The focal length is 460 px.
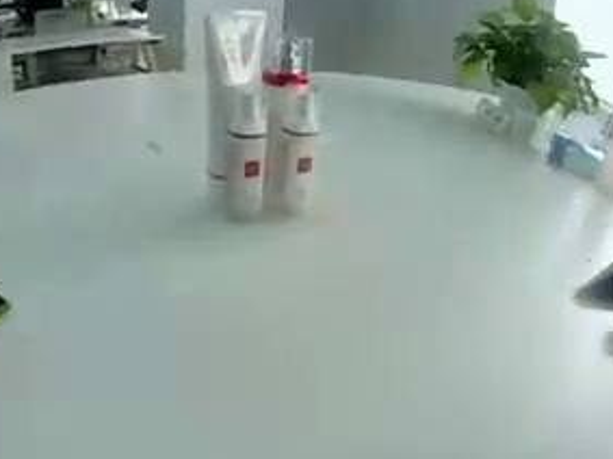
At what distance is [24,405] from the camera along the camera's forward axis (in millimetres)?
199

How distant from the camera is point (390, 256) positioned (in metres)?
0.407

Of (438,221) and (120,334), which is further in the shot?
(438,221)

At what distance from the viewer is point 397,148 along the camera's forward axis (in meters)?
0.725

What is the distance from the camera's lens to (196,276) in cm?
33.2

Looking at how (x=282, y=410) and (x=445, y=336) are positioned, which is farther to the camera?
(x=445, y=336)

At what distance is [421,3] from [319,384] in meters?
2.980

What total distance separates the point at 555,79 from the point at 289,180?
857 mm

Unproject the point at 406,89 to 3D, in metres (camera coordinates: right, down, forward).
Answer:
(0.315, -0.423, 1.327)

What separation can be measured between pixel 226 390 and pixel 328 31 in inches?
135.96

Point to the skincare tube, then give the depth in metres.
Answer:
[226, 68], 0.369 metres

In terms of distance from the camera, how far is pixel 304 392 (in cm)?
25.0

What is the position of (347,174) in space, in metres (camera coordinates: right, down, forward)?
(0.053, -0.069, 0.573)

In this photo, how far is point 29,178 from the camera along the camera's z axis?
45.4 cm

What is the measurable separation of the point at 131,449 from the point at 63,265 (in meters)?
0.182

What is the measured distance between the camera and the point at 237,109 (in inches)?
14.82

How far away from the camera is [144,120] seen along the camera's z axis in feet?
2.259

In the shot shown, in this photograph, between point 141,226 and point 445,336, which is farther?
point 141,226
